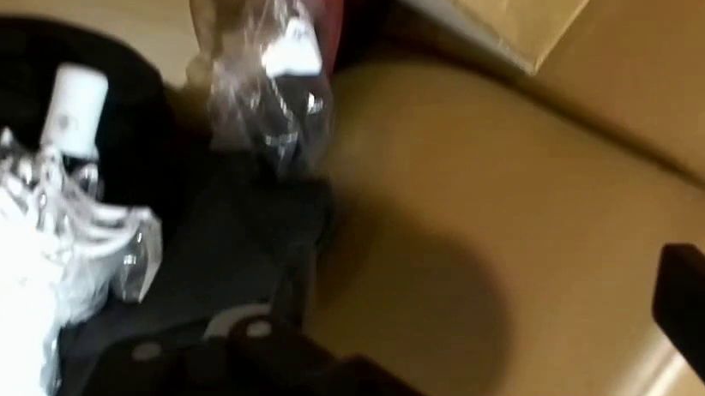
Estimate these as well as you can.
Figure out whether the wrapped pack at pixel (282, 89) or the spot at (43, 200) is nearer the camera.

spot at (43, 200)

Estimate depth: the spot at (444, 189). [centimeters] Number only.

52.4

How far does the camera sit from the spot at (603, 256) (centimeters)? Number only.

45.0

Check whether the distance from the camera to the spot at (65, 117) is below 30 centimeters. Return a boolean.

false

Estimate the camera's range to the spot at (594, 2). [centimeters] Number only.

53.7

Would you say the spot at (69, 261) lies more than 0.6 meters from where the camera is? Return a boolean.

false

